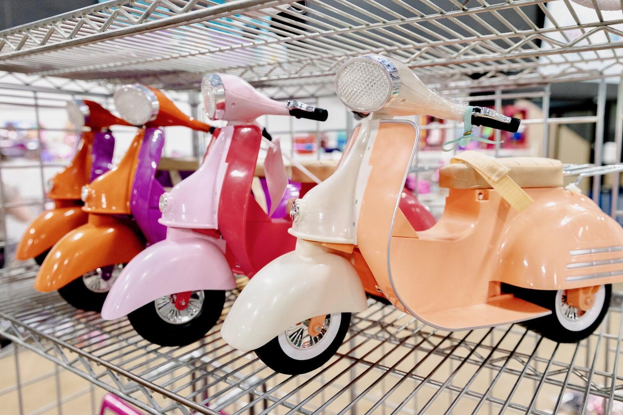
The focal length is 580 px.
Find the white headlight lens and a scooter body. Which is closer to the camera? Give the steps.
White headlight lens: at (367, 83), depth ≈ 55.2 cm
Scooter body: at (115, 216), depth ≈ 80.9 cm
Comparison: 55.2 < 80.9
Closer to the camera: white headlight lens
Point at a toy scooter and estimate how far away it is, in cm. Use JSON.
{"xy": [211, 226], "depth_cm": 68.3}
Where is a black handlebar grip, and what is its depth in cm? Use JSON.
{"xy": [497, 123], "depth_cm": 57.7}
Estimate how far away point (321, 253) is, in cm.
58.0
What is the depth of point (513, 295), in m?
0.692
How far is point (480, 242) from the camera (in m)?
0.668
